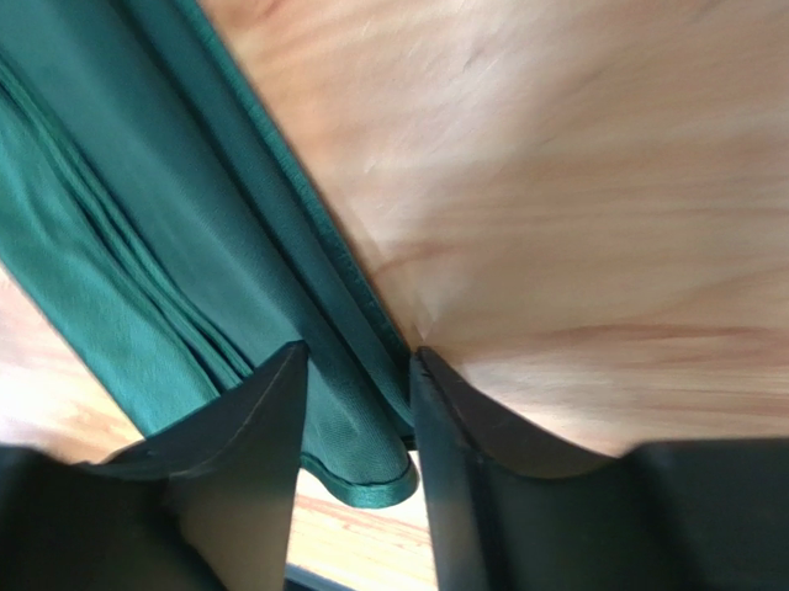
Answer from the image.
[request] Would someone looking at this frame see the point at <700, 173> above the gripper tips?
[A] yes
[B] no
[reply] A
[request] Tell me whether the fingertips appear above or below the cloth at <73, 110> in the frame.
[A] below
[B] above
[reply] A
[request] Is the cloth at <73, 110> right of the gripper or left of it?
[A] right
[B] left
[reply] B
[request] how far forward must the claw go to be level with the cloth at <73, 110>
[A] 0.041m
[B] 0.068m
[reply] B
